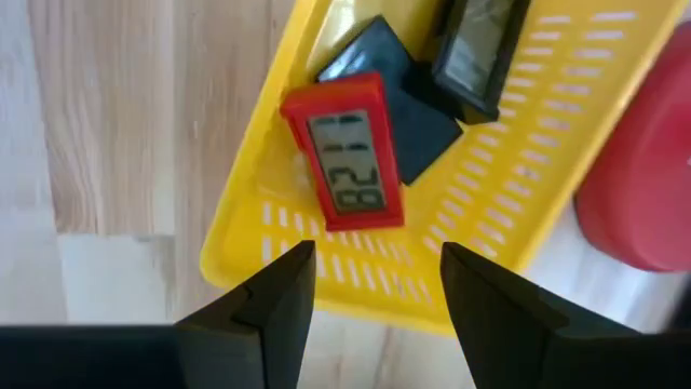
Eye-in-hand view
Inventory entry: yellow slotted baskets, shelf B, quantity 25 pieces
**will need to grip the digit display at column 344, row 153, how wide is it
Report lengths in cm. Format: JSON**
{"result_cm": 2.1}

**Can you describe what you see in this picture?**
Your black gripper fingers are over a yellow slotted basket holding a red device with a digital display and some dark objects, on a pale wood-look surface with a rounded red object to the right.

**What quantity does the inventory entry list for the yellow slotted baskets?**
The entry lists 25 pieces.

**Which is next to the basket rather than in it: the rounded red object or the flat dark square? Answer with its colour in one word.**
Red

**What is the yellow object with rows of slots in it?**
It is a plastic basket.

